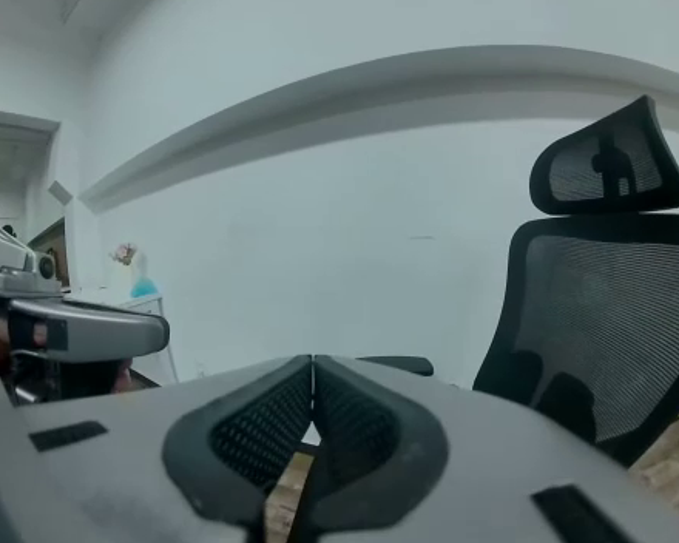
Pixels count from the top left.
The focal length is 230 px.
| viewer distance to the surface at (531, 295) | 0.465 m. |
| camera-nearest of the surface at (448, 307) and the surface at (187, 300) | The surface at (448, 307). |
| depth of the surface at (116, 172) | 0.862 m. |
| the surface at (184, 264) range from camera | 0.956 m. |
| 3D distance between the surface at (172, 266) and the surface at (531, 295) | 1.362 m. |
